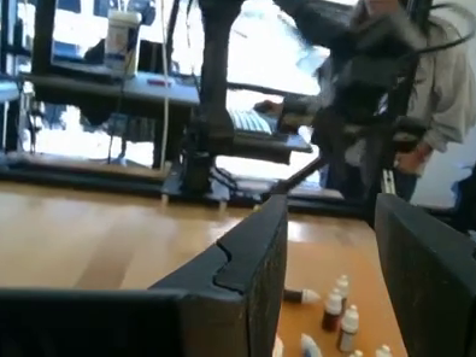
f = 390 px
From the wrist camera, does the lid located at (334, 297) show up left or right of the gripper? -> I'd say right.
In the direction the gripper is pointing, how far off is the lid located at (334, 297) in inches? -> Approximately 10.1 inches.
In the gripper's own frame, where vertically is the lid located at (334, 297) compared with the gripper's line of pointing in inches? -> 10.1 inches down.
